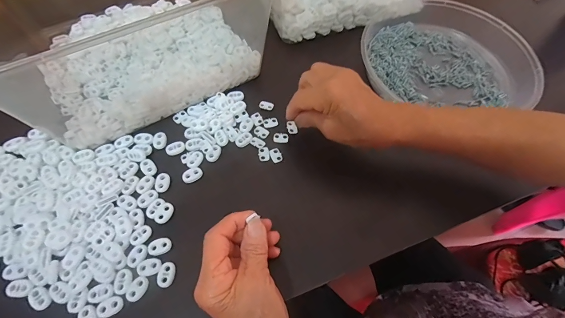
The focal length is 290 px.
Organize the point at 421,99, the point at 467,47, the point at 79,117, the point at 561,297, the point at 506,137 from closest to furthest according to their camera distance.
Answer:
the point at 506,137 → the point at 79,117 → the point at 421,99 → the point at 467,47 → the point at 561,297

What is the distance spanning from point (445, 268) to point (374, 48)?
1.422ft

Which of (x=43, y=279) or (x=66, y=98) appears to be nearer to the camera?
(x=43, y=279)

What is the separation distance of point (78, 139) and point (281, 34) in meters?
0.309

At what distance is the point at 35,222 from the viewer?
28.9cm

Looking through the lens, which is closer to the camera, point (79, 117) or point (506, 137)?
point (506, 137)

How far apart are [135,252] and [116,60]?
268 millimetres

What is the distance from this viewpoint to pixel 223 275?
22.4 centimetres

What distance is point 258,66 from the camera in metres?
0.395

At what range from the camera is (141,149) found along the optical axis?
343 millimetres

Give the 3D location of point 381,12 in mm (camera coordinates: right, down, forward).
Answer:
(157, -232, 457)

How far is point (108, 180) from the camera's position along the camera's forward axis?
316 mm

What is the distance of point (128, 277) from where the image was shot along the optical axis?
278 millimetres

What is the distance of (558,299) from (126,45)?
81.9 centimetres

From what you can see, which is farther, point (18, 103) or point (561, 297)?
point (561, 297)

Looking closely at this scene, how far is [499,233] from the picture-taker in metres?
1.094

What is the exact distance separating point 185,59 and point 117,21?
11.8 cm

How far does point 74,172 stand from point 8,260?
0.098 metres

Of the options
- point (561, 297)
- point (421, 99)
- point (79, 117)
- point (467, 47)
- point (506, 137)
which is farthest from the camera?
point (561, 297)

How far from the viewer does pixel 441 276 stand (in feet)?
1.852

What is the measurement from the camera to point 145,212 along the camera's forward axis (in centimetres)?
30.8

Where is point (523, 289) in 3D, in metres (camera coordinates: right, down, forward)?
(0.478, 0.260, 0.574)

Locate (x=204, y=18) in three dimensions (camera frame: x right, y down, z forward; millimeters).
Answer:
(-120, -215, 442)
